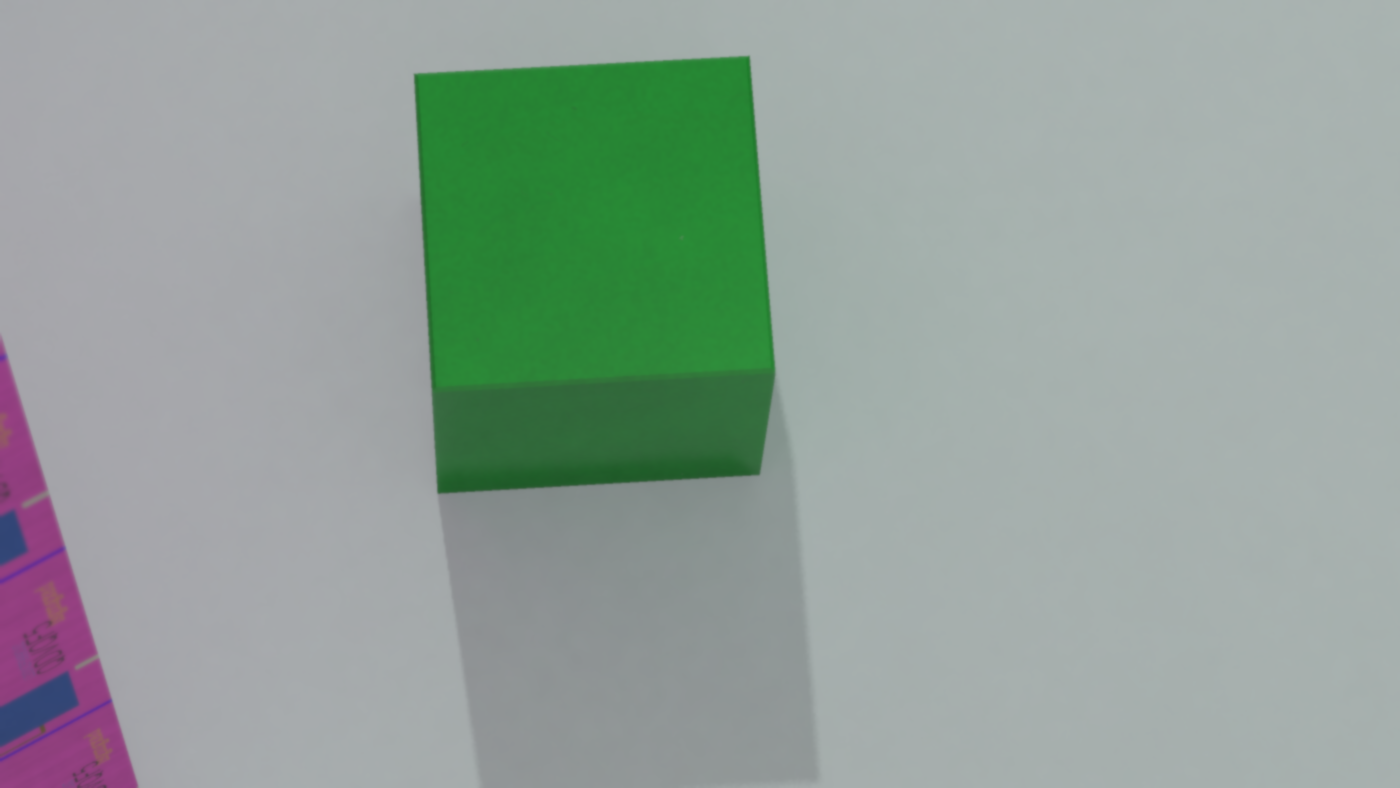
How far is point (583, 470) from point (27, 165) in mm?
84

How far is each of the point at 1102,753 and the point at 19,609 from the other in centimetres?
17.1

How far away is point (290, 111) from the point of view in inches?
24.87

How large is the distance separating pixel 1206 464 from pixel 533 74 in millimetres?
102

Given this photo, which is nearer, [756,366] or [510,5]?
[756,366]

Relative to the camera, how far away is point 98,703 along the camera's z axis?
530mm

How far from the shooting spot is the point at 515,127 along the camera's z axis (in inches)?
23.14

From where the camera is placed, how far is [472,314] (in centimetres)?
58.0

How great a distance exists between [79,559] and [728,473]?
83 millimetres

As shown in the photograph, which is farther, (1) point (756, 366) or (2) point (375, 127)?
(2) point (375, 127)

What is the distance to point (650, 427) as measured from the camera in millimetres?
596

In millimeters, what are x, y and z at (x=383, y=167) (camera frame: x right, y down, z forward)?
(-41, -29, 630)

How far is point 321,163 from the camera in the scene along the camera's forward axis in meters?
0.629

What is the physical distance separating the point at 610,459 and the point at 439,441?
0.079ft

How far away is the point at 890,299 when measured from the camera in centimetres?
62.6

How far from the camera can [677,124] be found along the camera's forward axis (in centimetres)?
58.9

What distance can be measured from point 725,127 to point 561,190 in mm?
22

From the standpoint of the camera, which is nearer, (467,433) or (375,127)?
(467,433)

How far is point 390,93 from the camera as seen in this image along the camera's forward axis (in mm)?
633

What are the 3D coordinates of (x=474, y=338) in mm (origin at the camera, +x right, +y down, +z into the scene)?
(-27, -7, 579)

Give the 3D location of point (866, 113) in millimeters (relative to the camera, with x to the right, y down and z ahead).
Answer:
(22, -37, 634)
